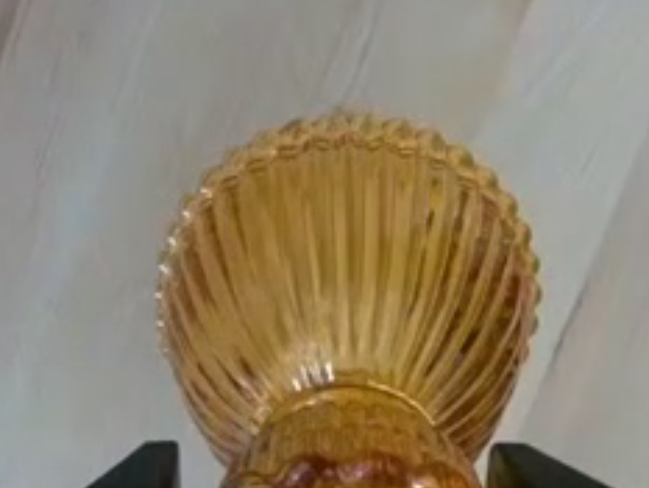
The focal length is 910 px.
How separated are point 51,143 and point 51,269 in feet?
0.105

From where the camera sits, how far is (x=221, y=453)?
0.131 metres

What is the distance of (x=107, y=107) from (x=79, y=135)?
10 millimetres

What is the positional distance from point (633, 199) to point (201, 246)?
151 mm

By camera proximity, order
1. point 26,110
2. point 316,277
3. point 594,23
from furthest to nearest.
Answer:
point 594,23 → point 26,110 → point 316,277

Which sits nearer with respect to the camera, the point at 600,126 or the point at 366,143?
the point at 366,143

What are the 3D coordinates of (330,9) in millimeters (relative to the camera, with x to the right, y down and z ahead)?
(1, -60, 241)

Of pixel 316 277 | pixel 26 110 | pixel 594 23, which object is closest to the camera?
pixel 316 277

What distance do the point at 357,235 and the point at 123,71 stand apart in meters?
0.118

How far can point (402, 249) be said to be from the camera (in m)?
0.139

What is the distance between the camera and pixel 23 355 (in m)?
0.232

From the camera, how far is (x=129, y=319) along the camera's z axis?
23.6 centimetres

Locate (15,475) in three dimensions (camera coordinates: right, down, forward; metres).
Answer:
(-0.083, 0.062, 0.233)

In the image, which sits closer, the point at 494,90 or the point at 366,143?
the point at 366,143

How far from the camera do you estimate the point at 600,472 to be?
0.260 metres

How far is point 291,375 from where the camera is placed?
0.125 metres

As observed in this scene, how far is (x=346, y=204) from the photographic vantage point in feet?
0.470

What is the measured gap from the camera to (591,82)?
0.253 m

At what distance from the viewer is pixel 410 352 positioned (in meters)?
0.128

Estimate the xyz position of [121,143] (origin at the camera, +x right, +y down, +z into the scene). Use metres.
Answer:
(-0.053, -0.026, 0.234)

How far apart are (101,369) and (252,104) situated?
0.262 ft

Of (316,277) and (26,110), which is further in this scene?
(26,110)

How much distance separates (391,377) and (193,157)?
0.419 feet
